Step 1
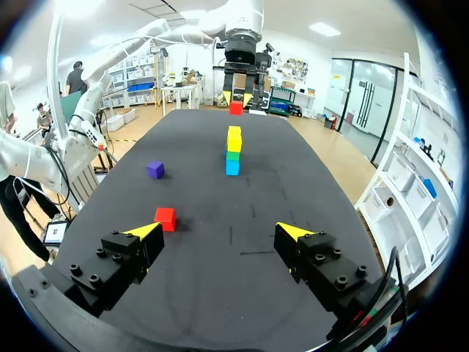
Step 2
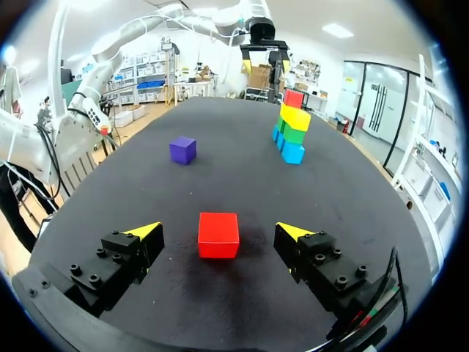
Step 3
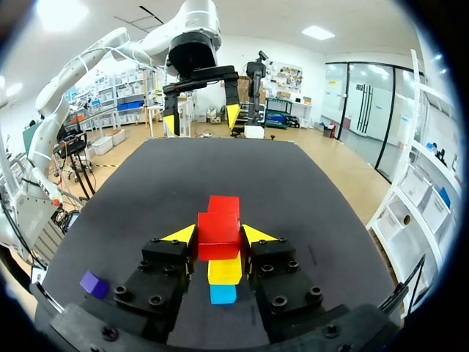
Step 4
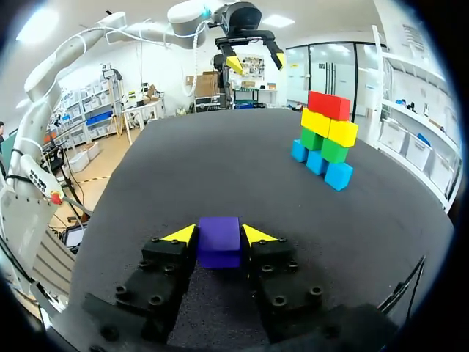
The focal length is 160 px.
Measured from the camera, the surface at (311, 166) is 0.22 m away.
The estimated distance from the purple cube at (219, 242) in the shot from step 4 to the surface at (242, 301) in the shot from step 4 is 0.05 m.
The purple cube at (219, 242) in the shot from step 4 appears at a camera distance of 0.09 m.
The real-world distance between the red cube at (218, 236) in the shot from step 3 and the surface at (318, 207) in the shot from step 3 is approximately 0.31 m.
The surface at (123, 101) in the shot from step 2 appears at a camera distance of 3.82 m.
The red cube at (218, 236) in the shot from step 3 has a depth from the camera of 0.10 m.
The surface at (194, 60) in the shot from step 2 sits 3.41 m from the camera.
